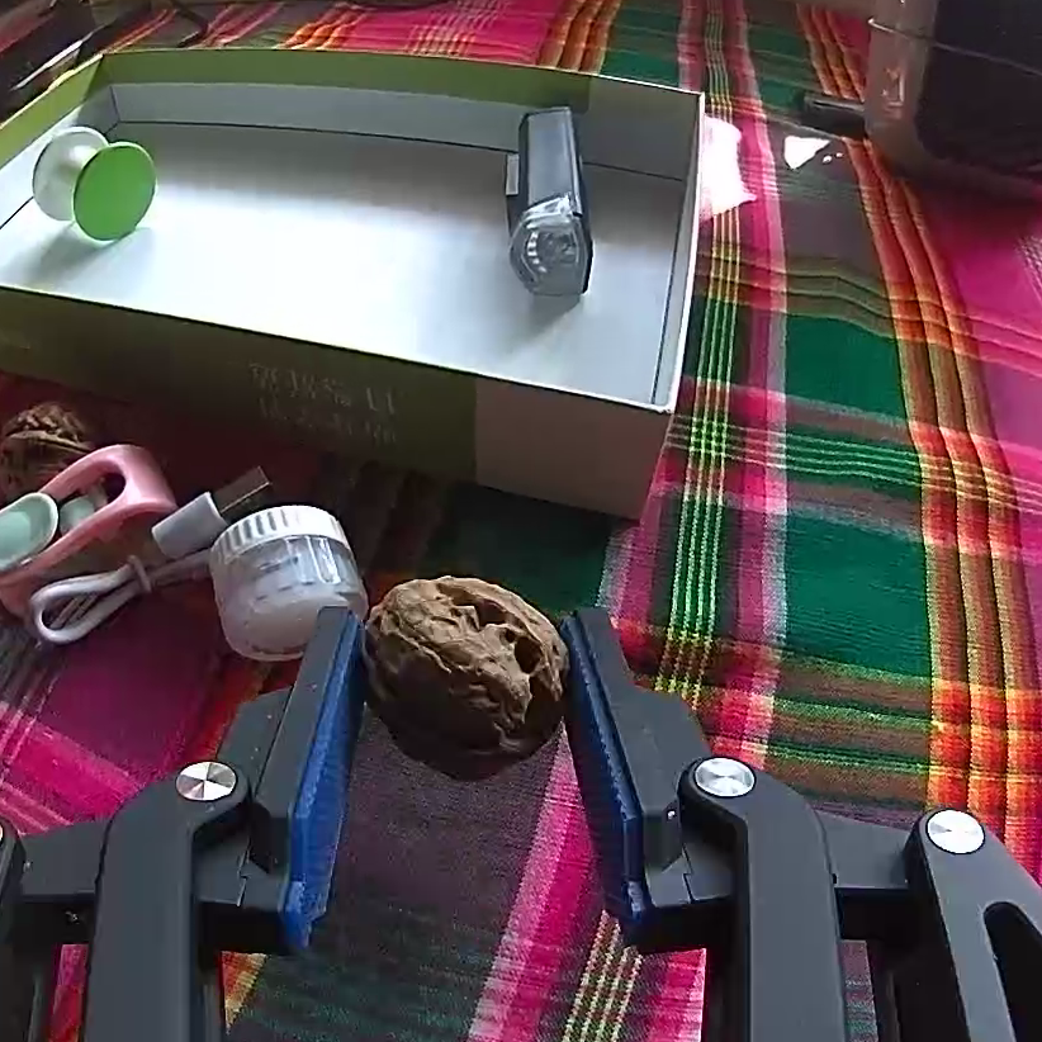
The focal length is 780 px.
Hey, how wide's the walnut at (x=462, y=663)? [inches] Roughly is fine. About 1 inch, judging by the image.
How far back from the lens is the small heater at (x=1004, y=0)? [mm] Somewhere near 202 millimetres.
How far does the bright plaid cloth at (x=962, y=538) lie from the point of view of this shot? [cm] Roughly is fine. I'd say 16 centimetres.
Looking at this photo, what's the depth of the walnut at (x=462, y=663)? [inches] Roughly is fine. Estimated at 4 inches.
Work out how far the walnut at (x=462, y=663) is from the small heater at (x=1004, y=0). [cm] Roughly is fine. Best guess: 30 centimetres.
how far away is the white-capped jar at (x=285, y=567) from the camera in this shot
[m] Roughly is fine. 0.13 metres.
